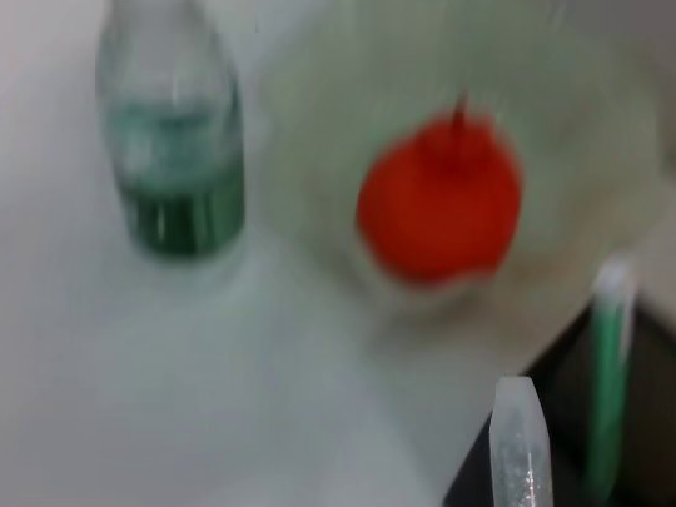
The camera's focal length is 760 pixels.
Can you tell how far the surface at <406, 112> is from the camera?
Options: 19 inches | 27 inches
19 inches
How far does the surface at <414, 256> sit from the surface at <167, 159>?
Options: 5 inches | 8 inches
5 inches
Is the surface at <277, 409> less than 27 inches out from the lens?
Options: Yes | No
Yes
